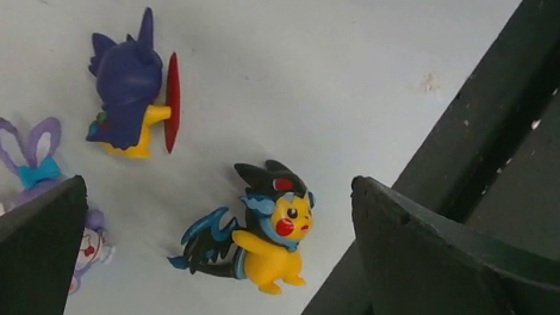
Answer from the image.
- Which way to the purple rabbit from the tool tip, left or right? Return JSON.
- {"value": "left"}
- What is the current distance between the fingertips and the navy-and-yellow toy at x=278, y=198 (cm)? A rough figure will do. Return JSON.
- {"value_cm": 8}
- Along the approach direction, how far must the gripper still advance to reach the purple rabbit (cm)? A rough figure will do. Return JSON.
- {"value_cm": 6}
